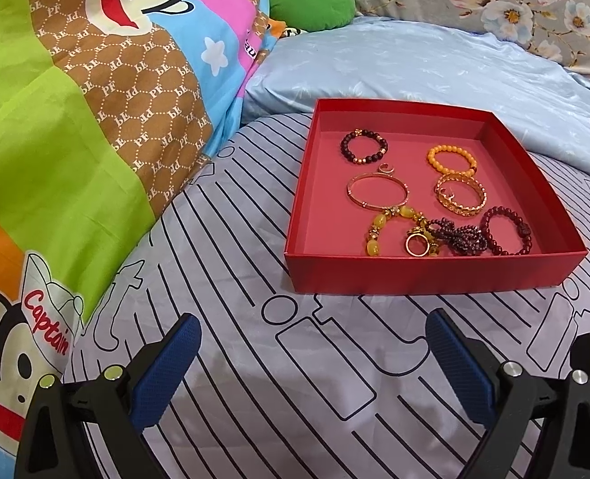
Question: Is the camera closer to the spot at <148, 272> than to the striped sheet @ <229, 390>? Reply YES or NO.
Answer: NO.

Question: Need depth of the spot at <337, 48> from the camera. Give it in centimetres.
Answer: About 52.4 cm.

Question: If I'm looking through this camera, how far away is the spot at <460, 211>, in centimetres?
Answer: About 22.9 cm.

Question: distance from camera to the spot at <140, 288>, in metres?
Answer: About 0.221 m.

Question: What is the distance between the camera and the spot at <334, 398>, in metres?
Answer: About 0.154 m.

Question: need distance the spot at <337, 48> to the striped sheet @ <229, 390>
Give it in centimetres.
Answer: About 66.3 cm.

